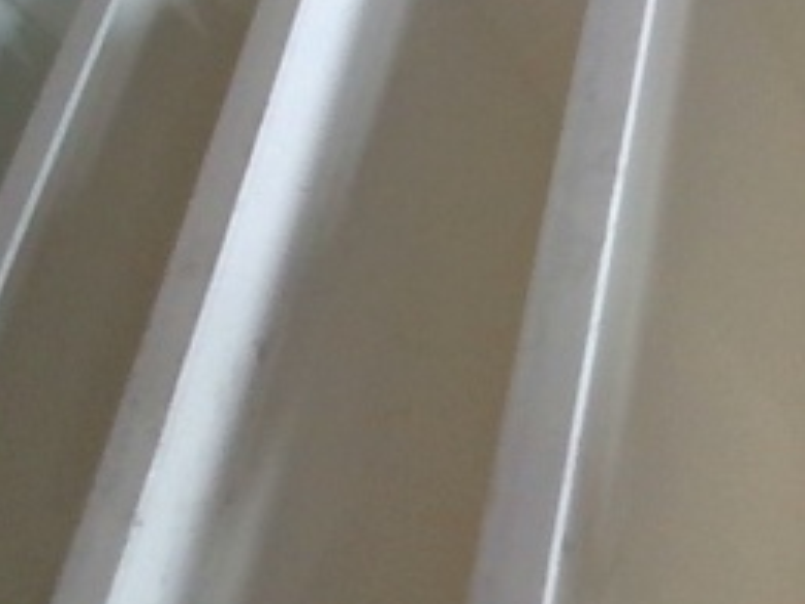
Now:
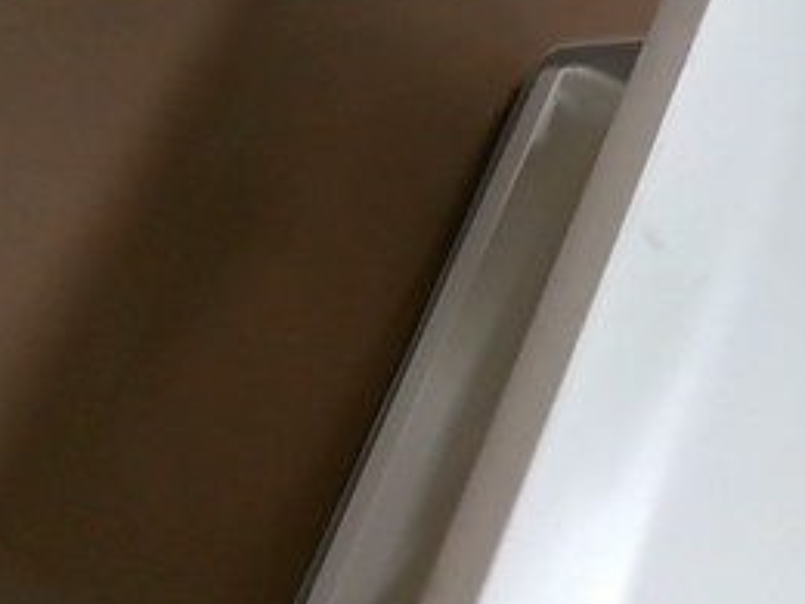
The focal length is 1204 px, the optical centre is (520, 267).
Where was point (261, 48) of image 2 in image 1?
out of view
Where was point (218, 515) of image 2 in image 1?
out of view
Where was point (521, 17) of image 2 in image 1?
out of view
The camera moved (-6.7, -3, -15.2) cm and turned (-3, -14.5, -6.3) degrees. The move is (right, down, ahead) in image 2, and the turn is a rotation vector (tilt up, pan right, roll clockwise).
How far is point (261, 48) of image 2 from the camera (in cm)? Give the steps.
In image 1: out of view, so can't triangulate
Depth ~ 40.7 cm
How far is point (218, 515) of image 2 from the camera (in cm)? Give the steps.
In image 1: out of view, so can't triangulate
Depth ~ 40.6 cm
